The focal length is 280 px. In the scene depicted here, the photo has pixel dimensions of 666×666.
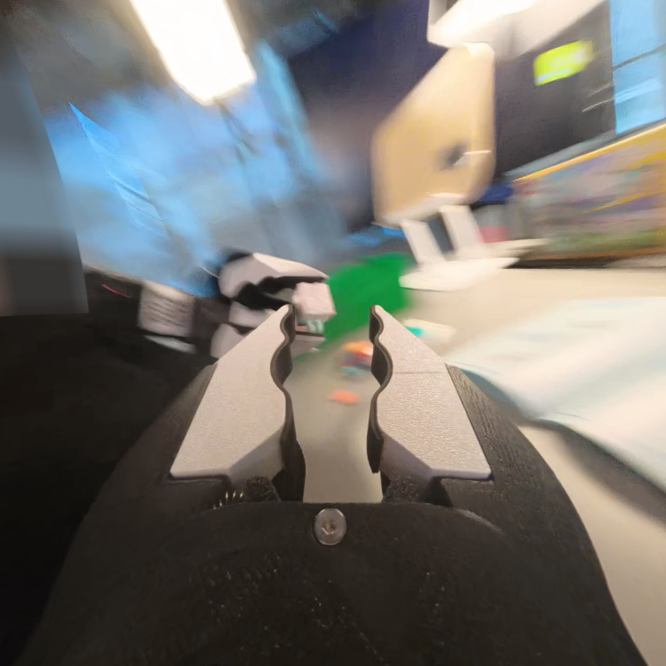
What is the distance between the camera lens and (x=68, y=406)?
0.214 metres

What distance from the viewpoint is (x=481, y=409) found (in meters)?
0.078

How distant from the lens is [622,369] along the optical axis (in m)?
0.203

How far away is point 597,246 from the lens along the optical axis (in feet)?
1.314

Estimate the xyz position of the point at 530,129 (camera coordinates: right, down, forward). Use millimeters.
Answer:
(1089, -1122, 1541)

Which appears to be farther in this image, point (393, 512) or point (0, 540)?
point (0, 540)

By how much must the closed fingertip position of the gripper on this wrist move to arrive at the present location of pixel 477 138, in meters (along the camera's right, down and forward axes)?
(0.233, -0.301, 0.299)

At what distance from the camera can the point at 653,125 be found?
3.060 meters

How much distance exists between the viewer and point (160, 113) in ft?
8.317

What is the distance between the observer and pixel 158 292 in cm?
22.5

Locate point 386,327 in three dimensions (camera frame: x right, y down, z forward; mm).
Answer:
(22, -2, 114)

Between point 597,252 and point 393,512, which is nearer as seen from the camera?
point 393,512

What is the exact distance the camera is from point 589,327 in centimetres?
24.6

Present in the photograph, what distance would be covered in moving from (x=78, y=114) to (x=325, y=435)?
3.676 metres

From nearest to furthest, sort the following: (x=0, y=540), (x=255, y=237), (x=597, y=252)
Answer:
(x=0, y=540) → (x=597, y=252) → (x=255, y=237)

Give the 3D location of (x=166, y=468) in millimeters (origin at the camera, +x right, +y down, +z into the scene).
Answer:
(-38, 31, 64)

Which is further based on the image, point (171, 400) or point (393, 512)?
point (171, 400)

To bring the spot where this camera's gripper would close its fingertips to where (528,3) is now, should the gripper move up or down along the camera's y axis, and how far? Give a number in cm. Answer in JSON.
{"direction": "up", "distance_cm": 60.0}

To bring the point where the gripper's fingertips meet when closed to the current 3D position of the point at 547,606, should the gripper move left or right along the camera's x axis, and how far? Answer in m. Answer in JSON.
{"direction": "right", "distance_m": 0.032}

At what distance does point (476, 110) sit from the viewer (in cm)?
44.4

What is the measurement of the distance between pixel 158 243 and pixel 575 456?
3363 millimetres

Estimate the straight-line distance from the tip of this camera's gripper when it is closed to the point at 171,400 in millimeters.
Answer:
278

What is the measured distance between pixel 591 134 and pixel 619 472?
2.352 ft

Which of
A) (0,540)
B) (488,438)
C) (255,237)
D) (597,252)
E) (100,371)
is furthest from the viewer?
(255,237)

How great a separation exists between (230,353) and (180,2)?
1151mm

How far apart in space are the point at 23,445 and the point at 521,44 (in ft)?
3.068

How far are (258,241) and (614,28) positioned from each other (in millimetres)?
4456
